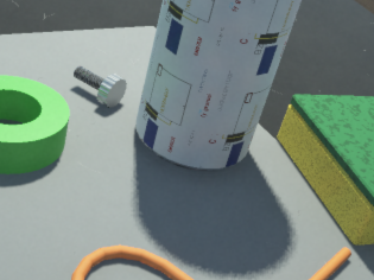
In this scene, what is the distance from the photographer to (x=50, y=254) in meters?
0.262

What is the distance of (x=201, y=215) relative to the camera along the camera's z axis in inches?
12.01

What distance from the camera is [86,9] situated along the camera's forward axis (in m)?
0.473

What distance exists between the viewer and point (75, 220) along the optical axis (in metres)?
0.282

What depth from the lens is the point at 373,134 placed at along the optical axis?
1.128 feet

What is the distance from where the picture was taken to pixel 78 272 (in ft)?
0.823
